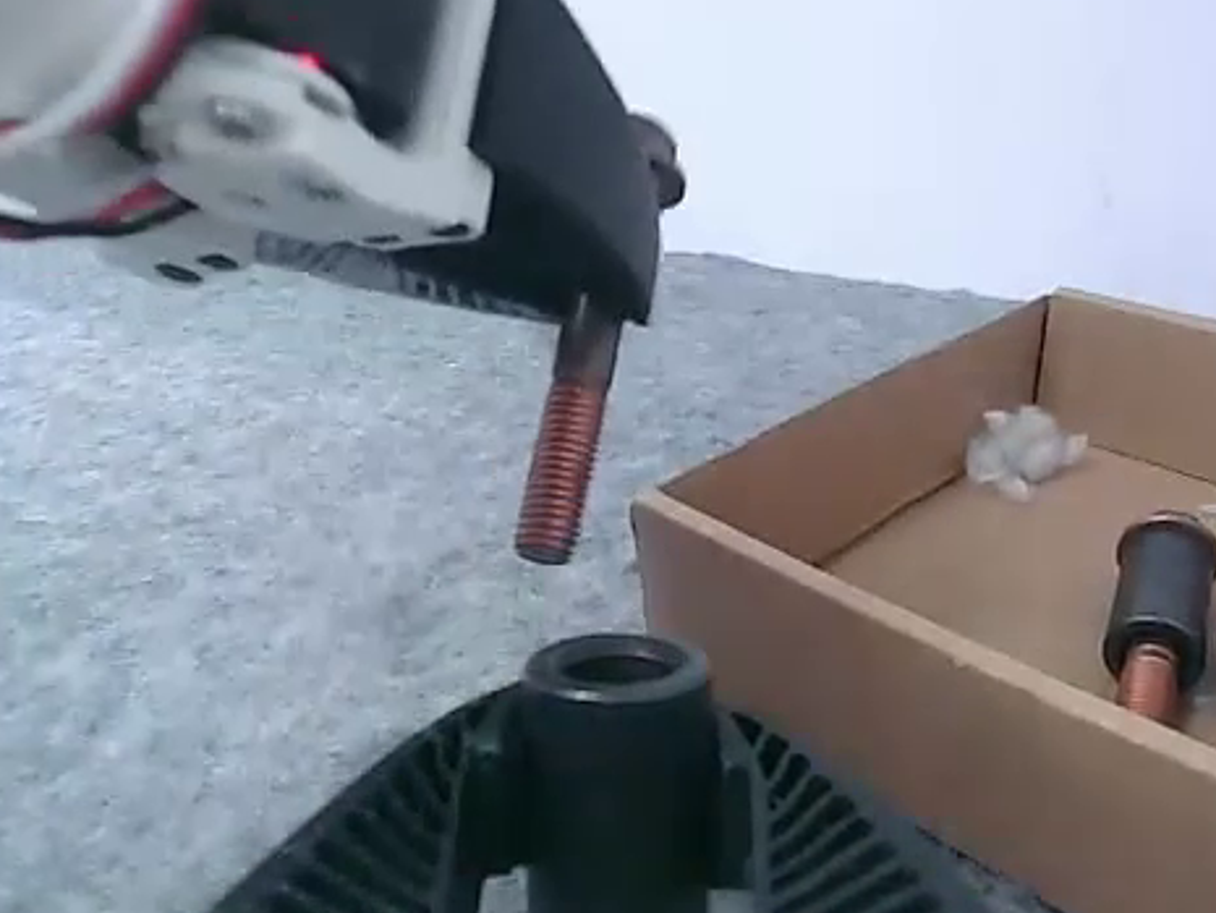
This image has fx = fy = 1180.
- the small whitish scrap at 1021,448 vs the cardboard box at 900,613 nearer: The cardboard box.
